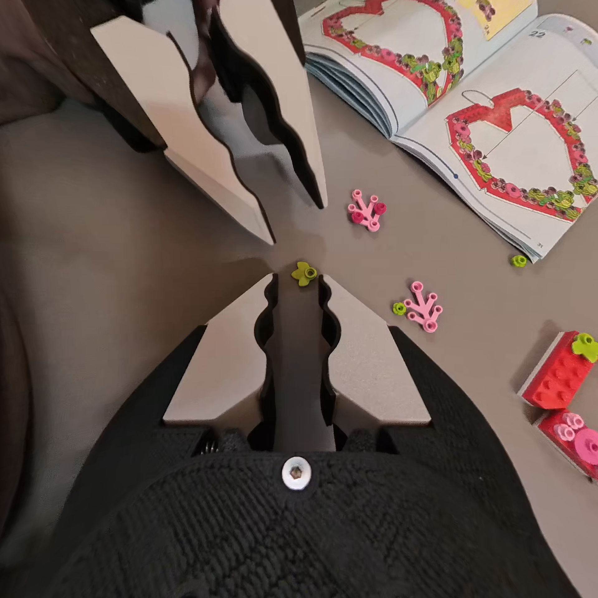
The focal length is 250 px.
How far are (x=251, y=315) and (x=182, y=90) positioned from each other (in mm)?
97

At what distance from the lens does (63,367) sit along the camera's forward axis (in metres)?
0.144

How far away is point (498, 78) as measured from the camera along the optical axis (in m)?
0.179

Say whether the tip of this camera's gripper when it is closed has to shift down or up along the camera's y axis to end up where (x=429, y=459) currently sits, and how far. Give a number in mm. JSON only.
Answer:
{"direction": "down", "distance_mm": 49}

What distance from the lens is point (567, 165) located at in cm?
17.1

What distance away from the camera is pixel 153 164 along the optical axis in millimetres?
172

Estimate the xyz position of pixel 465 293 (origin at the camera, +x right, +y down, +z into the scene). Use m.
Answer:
(0.103, -0.003, 0.155)

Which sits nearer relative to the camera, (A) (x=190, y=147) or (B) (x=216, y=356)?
(B) (x=216, y=356)

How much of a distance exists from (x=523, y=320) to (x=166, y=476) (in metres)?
0.192

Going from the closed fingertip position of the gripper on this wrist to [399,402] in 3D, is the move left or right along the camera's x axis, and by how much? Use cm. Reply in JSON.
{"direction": "right", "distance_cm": 2.8}

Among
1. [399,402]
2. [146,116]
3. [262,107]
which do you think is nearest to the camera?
[399,402]

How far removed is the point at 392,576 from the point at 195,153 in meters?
0.142

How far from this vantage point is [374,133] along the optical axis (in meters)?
0.179

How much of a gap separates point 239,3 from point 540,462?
0.859 ft

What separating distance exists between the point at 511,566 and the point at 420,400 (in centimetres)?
3.2

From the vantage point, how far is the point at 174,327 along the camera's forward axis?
14.9cm

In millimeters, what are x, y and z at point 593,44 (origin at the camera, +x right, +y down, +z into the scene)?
(215, -185, 183)

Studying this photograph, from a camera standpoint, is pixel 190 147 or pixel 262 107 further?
pixel 262 107

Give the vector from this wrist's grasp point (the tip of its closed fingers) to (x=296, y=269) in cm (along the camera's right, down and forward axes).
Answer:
(-0.1, -0.5, 0.2)

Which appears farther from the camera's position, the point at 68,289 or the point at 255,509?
the point at 68,289

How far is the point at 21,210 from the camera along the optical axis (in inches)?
6.46

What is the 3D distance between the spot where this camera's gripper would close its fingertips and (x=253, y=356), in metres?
0.079

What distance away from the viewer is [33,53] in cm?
13.6

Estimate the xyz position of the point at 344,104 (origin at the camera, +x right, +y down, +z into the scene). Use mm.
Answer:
(33, -143, 184)

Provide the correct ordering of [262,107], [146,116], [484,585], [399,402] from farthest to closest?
[262,107] → [146,116] → [399,402] → [484,585]

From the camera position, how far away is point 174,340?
0.484 feet

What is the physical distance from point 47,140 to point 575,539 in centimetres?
39.6
